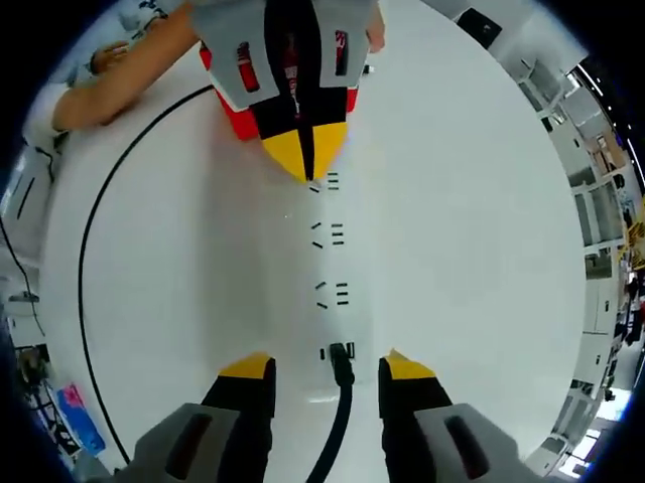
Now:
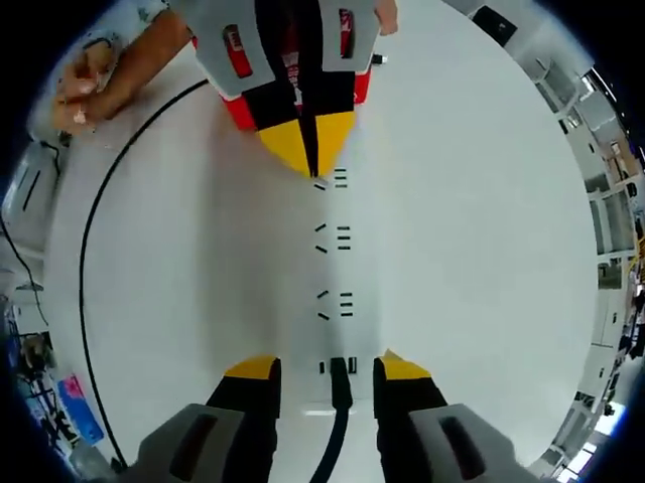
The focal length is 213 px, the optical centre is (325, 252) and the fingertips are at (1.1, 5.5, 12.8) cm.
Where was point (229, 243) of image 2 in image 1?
[228, 243]
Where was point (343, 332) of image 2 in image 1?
[340, 319]
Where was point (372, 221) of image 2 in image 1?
[363, 222]
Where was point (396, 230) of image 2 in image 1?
[384, 227]
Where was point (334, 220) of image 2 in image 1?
[328, 219]
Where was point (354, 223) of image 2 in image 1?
[346, 222]
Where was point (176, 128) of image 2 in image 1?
[173, 134]
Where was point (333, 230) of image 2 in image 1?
[327, 228]
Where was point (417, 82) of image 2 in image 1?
[403, 87]
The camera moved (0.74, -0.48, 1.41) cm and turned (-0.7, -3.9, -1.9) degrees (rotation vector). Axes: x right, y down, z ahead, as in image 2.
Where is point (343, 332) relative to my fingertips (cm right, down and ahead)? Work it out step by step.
In image 1: (340, 319)
Lens distortion: small
Corrected for the turn = (340, 319) rotated by (0.7, 3.9, 1.9) degrees = (352, 317)
Shift in y = 317 - 332 = -15 px
Pixels from centre = 317 - 252 = 65 px
Depth = (focal length * move down - pixels from centre * move ahead) / shift = (213 * (-0.48) - 65 * 1.41) / (-15) = (-102.24 - 91.65) / (-15) = -193.89 / (-15) = 12.9 cm
Right of the camera ≈ 1.2 cm
Down from the camera ≈ 5.1 cm
From the fingertips = (right, down, depth) - fingertips = (1.2, 5.1, 12.9) - (1.1, 5.5, 12.8) = (0.1, -0.4, 0.1) cm
Between the fingers? yes
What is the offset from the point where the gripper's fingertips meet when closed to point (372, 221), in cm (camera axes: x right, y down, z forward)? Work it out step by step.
In image 1: (363, 222)
Lens distortion: small
Corrected for the turn = (363, 222) rotated by (0.7, 3.9, 1.9) degrees = (379, 220)
Shift in x = 379 - 372 = 7 px, too small to triangulate
Depth ≈ 13.7 cm
Right of the camera = (x - centre x) * depth / focal length = (372 - 325) * 13.7 / 213 = 3.0 cm
Down from the camera = (y - centre y) * depth / focal length = (221 - 252) * 13.7 / 213 = -2.0 cm
From the fingertips = (right, down, depth) - fingertips = (3.0, -2.0, 13.7) - (1.1, 5.5, 12.8) = (1.9, -7.5, 0.9) cm
Between the fingers? no
